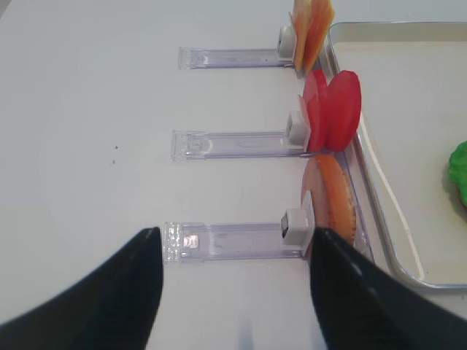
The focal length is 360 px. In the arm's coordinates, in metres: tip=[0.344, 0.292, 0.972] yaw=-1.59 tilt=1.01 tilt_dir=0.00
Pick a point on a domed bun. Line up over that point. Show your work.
Domed bun: pixel (334, 200)
Spot straight below the gripper: (241, 346)
Gap right in the picture ≈ 0.068 m
Gap up in the picture ≈ 0.075 m
Picture right, in the arm's axes = (cos(yaw), sin(yaw)) = (cos(-1.59), sin(-1.59)) = (-0.019, -1.000)
Picture up, in the arm's axes = (-sin(yaw), cos(yaw)) = (1.000, -0.019)
Move = gap right × picture right + gap up × picture up = 0.068 × (-0.019, -1.000) + 0.075 × (1.000, -0.019) = (0.074, -0.069) m
Goal = tip + move = (0.344, 0.292) + (0.074, -0.069) = (0.418, 0.223) m
Length of the move = √(0.074² + (-0.069)²) = 0.101 m
Lined up before moving (within 0.02 m)? 0.101 ≥ 0.02, so no
